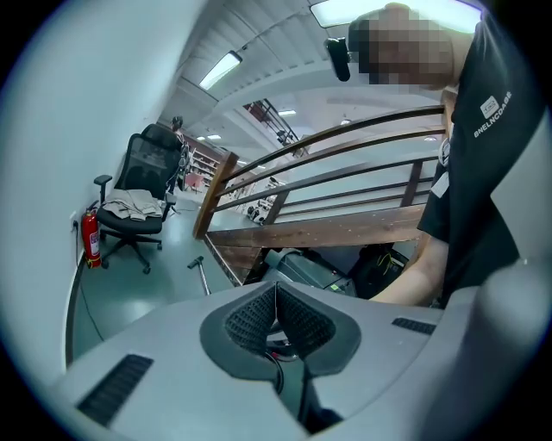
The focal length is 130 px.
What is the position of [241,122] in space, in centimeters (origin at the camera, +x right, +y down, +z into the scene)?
(-103.3, -283.1, 324.0)

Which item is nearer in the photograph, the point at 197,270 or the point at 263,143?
the point at 197,270

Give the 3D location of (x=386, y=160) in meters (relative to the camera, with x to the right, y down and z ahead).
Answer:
(0.679, -0.360, 0.619)

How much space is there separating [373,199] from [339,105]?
13.184ft

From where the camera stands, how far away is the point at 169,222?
1.79 metres

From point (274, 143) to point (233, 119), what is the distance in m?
1.68

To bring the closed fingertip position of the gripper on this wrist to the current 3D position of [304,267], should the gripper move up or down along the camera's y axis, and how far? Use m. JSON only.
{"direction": "down", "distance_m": 0.268}

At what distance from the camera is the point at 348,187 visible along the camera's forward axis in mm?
2157

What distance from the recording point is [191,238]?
1.77 metres

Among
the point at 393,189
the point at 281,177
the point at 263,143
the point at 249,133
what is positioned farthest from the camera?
the point at 281,177

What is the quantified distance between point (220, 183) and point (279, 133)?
163.30 inches

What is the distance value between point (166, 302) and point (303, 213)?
2.43 meters

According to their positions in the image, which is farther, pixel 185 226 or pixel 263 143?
pixel 263 143

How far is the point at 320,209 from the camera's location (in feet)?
7.72

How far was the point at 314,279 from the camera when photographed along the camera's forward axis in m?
0.72

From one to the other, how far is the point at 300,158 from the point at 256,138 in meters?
3.64

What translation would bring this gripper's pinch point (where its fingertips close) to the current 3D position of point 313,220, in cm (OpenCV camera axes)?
(26.8, -3.8, 83.5)

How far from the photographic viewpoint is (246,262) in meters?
1.27

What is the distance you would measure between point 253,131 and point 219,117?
1211 mm

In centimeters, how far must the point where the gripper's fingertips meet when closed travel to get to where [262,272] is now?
131.6

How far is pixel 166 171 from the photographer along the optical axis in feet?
3.44

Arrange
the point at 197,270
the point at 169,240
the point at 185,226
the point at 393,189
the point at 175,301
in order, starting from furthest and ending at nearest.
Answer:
the point at 185,226 > the point at 393,189 > the point at 169,240 > the point at 197,270 > the point at 175,301

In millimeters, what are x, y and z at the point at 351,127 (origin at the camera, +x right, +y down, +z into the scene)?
(571, -701, 787)

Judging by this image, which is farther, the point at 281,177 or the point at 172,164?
the point at 281,177

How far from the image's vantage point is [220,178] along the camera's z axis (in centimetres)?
164.0

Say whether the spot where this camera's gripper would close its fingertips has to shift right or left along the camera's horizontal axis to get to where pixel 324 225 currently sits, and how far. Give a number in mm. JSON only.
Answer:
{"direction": "right", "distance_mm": 334}

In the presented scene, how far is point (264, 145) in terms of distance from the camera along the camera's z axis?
4.12m
